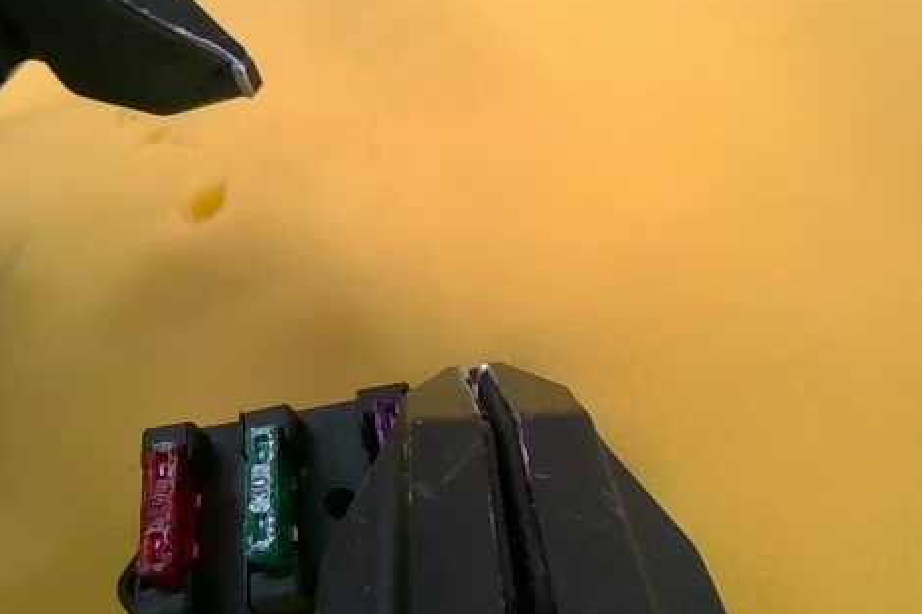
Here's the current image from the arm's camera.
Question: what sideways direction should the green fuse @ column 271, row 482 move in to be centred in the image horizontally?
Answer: Right.

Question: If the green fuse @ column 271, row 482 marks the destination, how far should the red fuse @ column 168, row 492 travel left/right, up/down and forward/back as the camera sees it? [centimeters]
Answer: 1.7 centimeters right, 0.2 centimeters up, 0.1 centimeters back.

